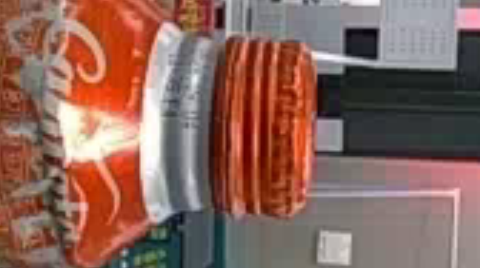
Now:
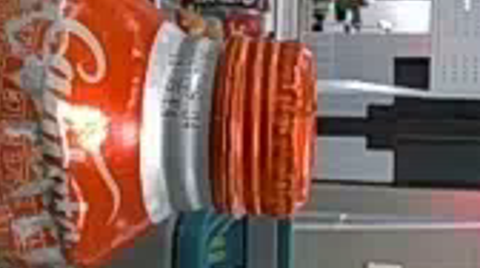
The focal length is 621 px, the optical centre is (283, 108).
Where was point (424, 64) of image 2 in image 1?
[373, 35]
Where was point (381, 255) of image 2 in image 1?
[332, 222]
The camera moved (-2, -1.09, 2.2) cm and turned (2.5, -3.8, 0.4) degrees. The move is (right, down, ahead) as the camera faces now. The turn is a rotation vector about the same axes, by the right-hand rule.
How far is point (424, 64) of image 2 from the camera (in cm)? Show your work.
Same point in image 1: (373, 35)
Lens distortion: small
Corrected for the turn = (373, 35) rotated by (-2.5, 3.8, -0.4) degrees = (415, 61)
Parallax in x = 415 − 424 = -9 px, too small to triangulate
Estimated depth ≈ 162.2 cm
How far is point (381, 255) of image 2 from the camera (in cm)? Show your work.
Same point in image 1: (332, 222)
Lens distortion: small
Corrected for the turn = (332, 222) rotated by (-2.5, 3.8, -0.4) degrees = (375, 251)
Parallax in x = 375 − 381 = -6 px, too small to triangulate
Estimated depth ≈ 228.6 cm
